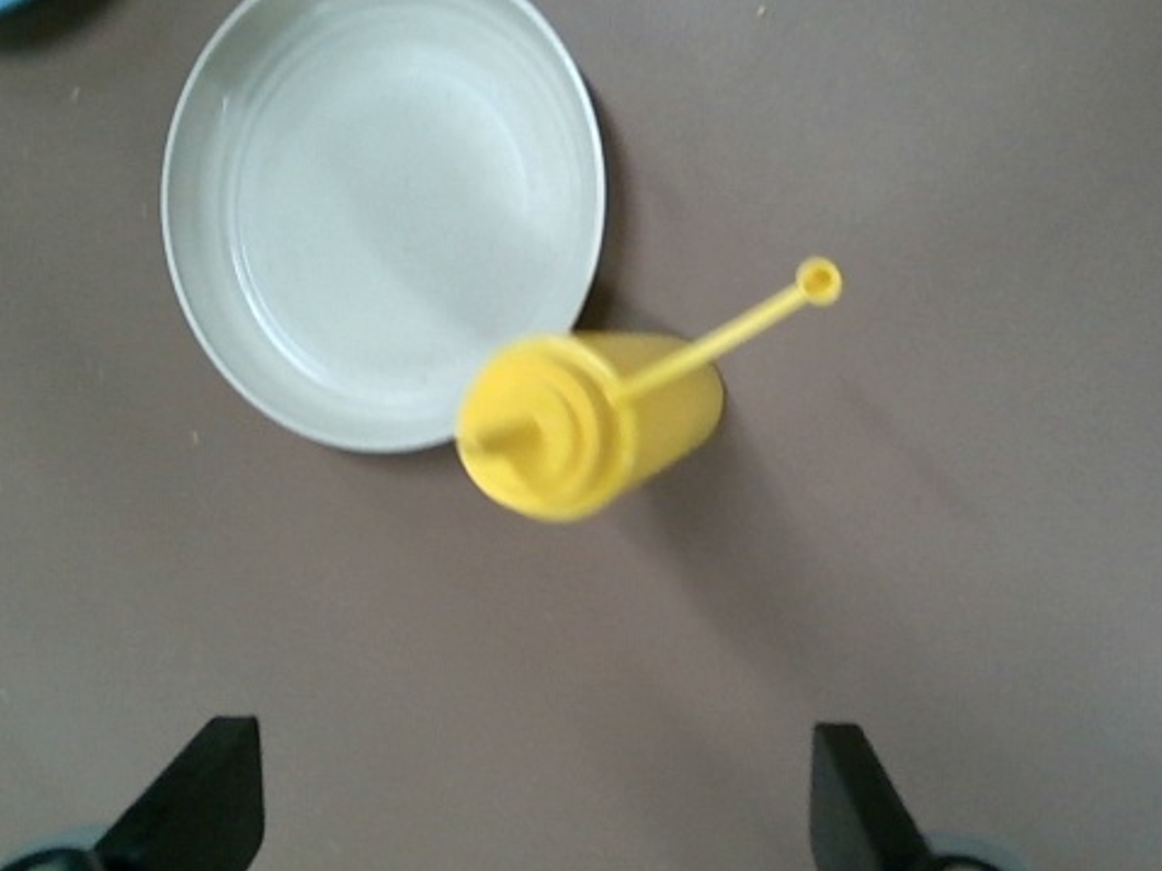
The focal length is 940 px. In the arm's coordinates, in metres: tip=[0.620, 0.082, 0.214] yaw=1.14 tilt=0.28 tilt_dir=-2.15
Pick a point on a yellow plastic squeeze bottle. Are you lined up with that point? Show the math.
Yellow plastic squeeze bottle: pixel (571, 420)
Where the gripper would land: (719, 514)
Gap right in the image ≈ -0.013 m
Gap up in the image ≈ 0.050 m
Image right, in the arm's axes = (cos(yaw), sin(yaw)) = (cos(1.14), sin(1.14)) = (0.418, 0.909)
Image up, in the arm's axes = (-sin(yaw), cos(yaw)) = (-0.909, 0.418)
Move = gap right * image right + gap up * image up = -0.013 * (0.418, 0.909) + 0.050 * (-0.909, 0.418) = (-0.051, 0.009) m
New position = tip + move = (0.620, 0.082) + (-0.051, 0.009) = (0.569, 0.091) m
Distance to move = sqrt((-0.051)^2 + 0.009^2) = 0.052 m
Lined up (within 0.02 m)? 0.052 >= 0.02, so no
